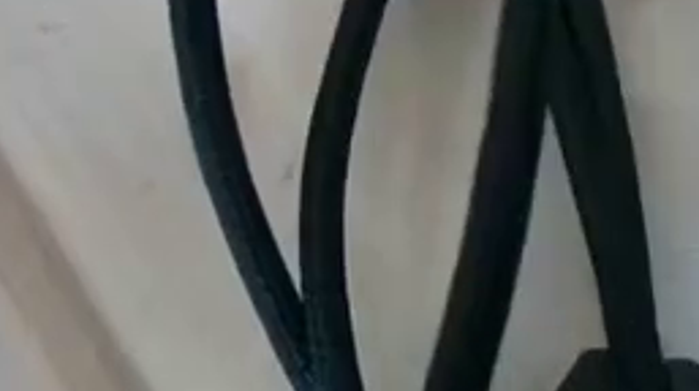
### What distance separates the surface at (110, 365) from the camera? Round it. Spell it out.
Six inches.

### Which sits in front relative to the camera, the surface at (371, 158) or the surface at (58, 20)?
The surface at (371, 158).

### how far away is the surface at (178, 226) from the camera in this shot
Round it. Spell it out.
Six inches.

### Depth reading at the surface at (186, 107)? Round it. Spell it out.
Five inches.

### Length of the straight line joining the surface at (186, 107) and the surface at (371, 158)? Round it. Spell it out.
One inch.

